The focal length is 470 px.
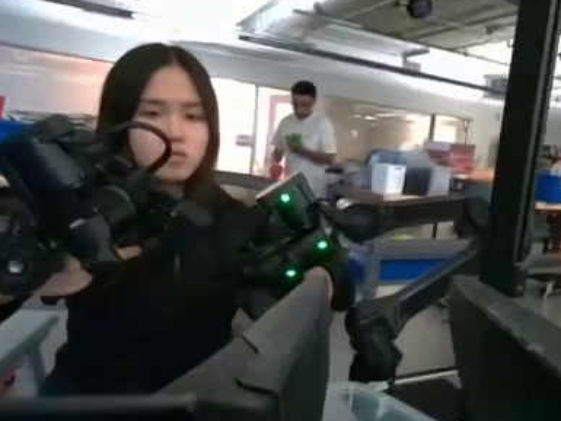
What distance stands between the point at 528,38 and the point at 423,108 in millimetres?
3978

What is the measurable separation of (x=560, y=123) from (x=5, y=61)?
4.387 metres

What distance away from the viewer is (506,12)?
3.411 m

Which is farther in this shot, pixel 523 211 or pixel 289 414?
pixel 523 211

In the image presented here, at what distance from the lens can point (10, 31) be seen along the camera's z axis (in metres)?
3.862

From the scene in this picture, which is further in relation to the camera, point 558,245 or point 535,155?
point 558,245

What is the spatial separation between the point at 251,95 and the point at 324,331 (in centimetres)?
417.8

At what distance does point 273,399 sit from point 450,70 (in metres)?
4.537

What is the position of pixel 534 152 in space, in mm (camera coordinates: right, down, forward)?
(216, -50, 378)

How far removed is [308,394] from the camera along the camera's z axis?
73mm

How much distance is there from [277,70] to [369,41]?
853mm

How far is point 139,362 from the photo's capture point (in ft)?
2.565

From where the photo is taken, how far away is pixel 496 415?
0.078m

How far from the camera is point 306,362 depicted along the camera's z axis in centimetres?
7.0

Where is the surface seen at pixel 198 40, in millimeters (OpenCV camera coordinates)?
(-665, -1430, 4112)

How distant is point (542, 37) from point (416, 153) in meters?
1.821

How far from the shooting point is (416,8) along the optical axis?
3.402 m

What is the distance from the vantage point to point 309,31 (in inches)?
162.86

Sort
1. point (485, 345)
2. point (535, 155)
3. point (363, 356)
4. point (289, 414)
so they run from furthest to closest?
1. point (363, 356)
2. point (535, 155)
3. point (485, 345)
4. point (289, 414)

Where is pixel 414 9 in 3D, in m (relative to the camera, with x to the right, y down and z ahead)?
(0.998, -1.495, 3.416)

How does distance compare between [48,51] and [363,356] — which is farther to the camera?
[48,51]

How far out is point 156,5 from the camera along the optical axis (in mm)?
4049

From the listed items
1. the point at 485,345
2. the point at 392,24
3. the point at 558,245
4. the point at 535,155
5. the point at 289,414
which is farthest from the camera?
the point at 392,24
